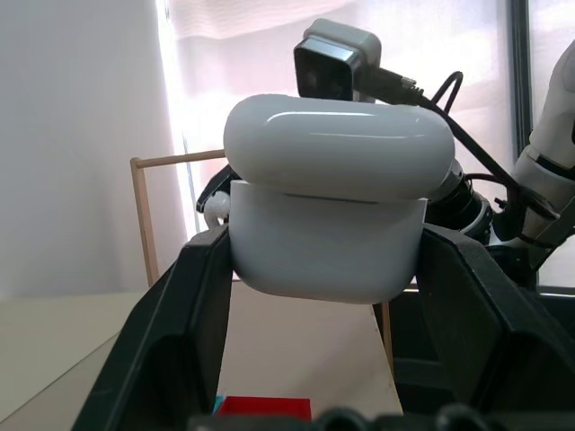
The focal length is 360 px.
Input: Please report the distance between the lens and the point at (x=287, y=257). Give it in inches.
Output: That's 3.5 in.
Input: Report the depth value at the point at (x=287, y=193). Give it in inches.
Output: 3.4 in, roughly.
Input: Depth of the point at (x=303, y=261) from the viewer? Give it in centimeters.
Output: I'd say 8.9 cm.
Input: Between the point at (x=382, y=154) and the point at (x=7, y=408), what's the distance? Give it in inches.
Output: Straight line: 19.2 in.
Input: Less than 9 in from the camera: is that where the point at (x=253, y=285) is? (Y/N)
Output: Y.
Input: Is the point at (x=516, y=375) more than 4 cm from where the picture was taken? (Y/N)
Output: Y.
